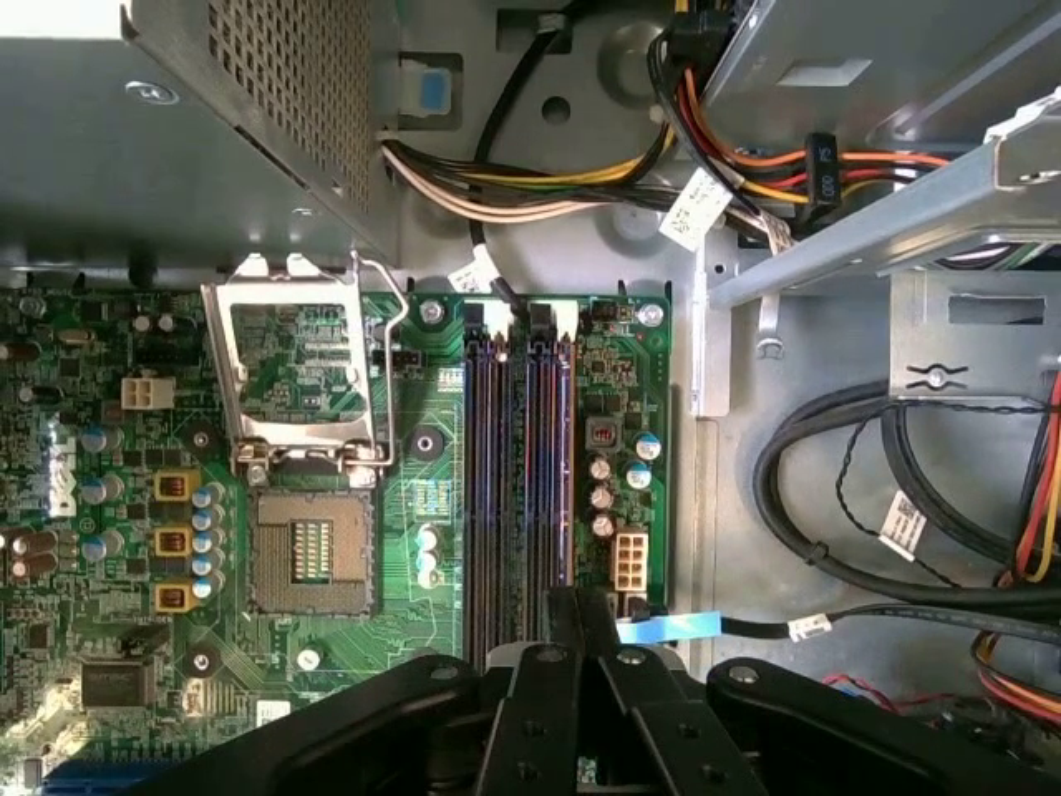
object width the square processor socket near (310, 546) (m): 0.04
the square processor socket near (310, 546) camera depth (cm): 22
